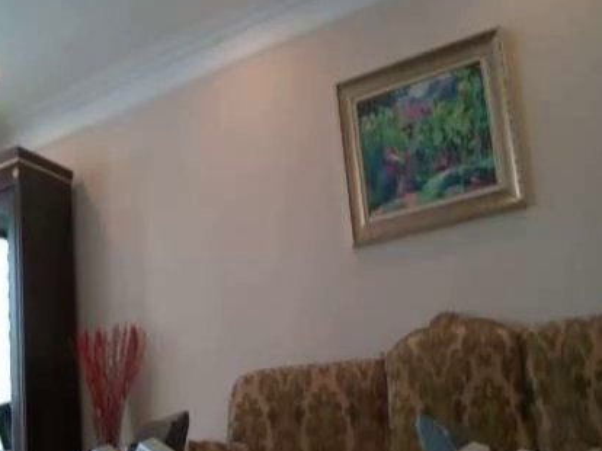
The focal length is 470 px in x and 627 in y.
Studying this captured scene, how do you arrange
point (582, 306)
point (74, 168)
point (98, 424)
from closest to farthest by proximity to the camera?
point (582, 306) < point (98, 424) < point (74, 168)

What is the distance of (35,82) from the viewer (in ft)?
9.853

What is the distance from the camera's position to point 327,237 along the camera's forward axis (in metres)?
2.433

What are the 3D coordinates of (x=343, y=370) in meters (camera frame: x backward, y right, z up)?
(-2.060, 0.188, -0.478)

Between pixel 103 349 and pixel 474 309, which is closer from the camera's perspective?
pixel 474 309

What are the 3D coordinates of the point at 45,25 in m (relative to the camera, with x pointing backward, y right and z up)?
(-2.590, -1.410, 0.827)

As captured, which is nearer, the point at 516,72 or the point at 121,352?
the point at 516,72

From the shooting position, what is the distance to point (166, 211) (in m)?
2.772

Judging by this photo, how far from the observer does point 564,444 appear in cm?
166.9

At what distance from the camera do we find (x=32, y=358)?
8.219ft

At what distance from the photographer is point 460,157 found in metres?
2.282

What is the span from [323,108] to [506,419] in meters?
1.428

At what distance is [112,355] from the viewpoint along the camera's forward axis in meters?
2.649

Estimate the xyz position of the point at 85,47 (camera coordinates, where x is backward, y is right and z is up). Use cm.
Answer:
(-278.7, -127.9, 78.9)

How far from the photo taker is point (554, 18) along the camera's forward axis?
7.354 feet

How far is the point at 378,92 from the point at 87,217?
6.187 ft

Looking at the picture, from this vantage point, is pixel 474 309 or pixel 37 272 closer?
pixel 474 309

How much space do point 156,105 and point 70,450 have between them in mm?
1619

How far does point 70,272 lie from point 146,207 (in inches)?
23.45

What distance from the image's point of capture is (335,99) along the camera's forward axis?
252.8cm

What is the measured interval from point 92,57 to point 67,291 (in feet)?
3.575

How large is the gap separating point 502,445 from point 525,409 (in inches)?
5.35

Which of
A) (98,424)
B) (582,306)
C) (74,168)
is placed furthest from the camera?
(74,168)
